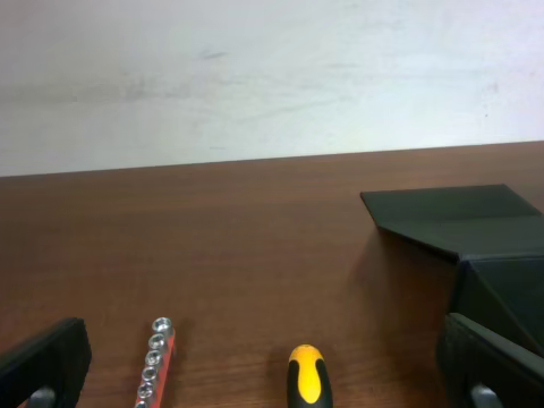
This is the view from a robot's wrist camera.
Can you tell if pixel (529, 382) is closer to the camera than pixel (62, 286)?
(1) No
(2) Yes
2
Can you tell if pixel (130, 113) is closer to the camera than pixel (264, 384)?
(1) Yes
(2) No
2
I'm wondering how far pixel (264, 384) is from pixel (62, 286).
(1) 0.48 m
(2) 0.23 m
2
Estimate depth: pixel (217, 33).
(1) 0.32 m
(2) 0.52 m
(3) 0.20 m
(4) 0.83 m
2
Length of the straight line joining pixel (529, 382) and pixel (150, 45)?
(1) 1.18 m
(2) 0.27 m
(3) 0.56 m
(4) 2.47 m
3
